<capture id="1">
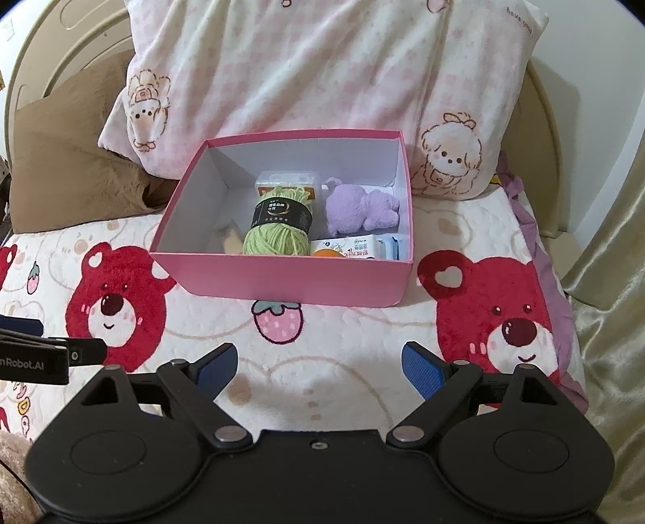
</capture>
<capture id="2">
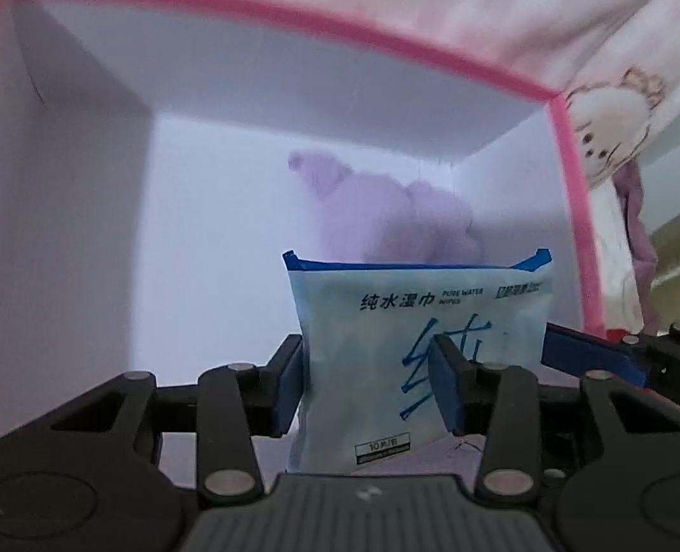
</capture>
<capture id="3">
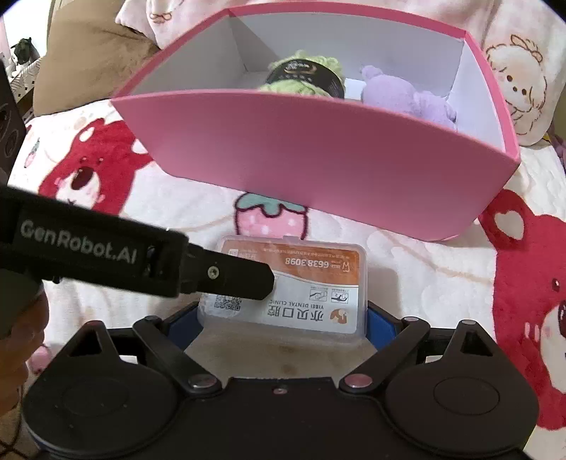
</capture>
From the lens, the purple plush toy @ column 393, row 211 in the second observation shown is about 24.3 centimeters away.
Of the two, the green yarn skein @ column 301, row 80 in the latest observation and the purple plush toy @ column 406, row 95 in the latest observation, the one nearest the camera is the green yarn skein.
